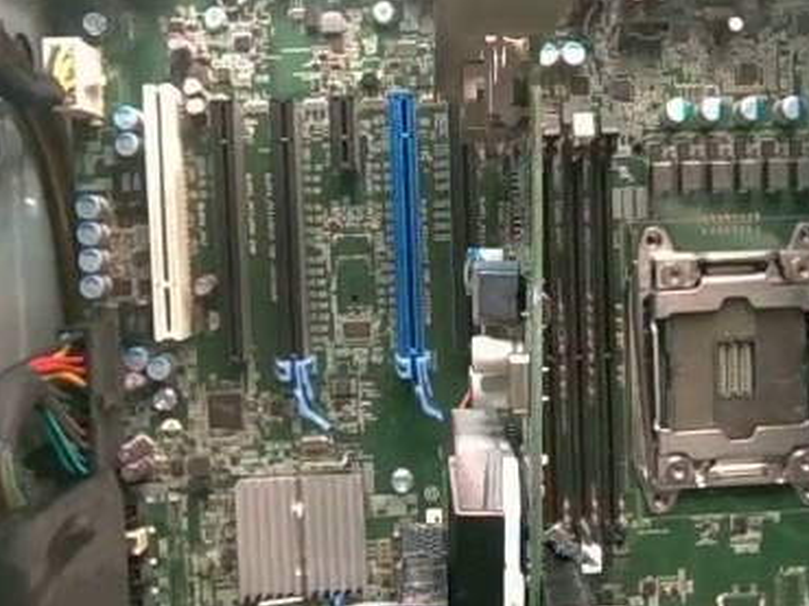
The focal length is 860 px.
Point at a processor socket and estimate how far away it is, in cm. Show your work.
Pixel: (735, 386)
Edge pixels: (729, 251), (738, 485)
Size in the image = √((738 − 729)² + (485 − 251)²) = 234 px
True size ≈ 8.4 cm
Distance from the camera = focal length × true size / size in the image = 860 × 8.4 / 234 = 30.9 cm
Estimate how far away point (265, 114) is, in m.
0.301
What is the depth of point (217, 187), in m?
0.298
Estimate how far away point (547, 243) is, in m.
0.303
